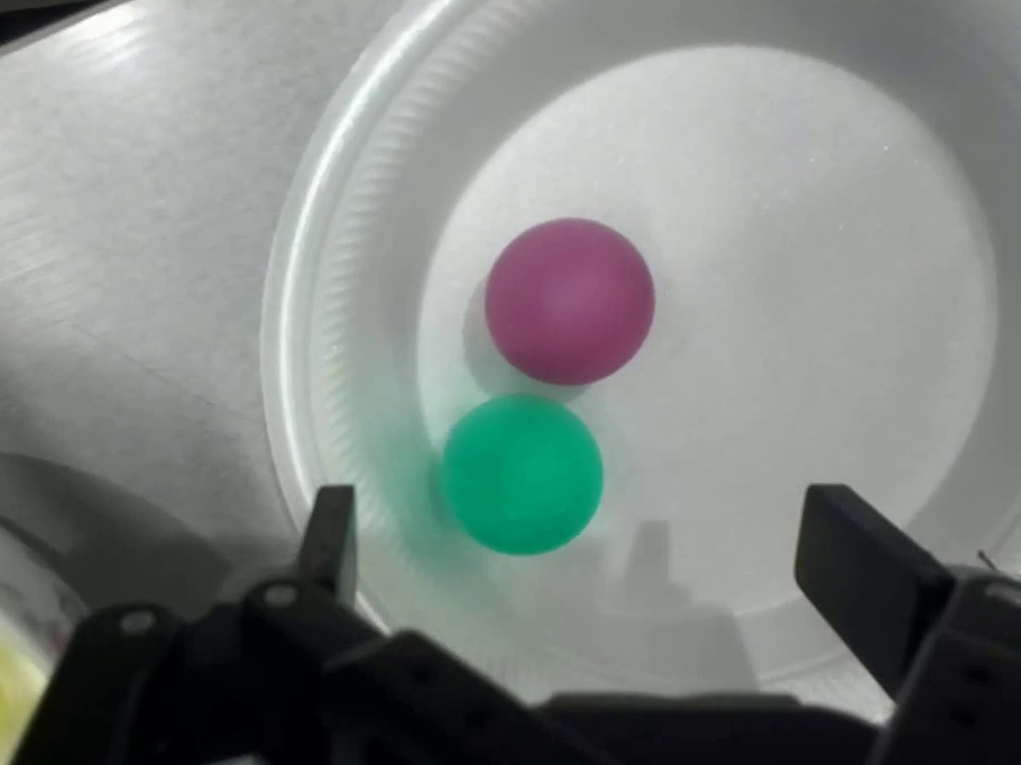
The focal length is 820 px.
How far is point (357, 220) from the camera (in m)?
0.200
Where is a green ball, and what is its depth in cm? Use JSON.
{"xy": [521, 473], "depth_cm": 20.0}
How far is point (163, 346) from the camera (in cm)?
22.1
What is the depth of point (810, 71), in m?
0.207
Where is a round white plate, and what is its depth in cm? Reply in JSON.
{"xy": [770, 257], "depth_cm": 21.9}
